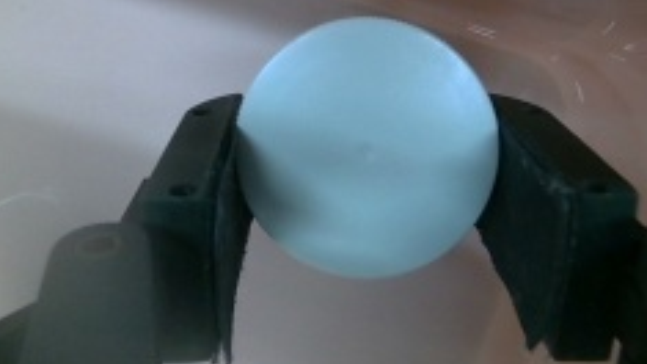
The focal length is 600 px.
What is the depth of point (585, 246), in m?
0.073
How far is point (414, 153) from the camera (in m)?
0.089
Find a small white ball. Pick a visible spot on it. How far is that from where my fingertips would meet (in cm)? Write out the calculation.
Where the fingertips would meet: pixel (354, 142), depth ≈ 11.2 cm
Small white ball: pixel (367, 114), depth ≈ 8.9 cm
Forward = object depth − fingertip depth = 8.9 − 11.2 = -2.3 cm
Right of the fingertips ≈ 0.0 cm
Down from the fingertips ≈ -0.5 cm
Distance = √(forward² + right² + down²) = √((-2.3)² + 0.0² + (-0.5)²) = 2.4 cm
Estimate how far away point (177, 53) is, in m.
0.184
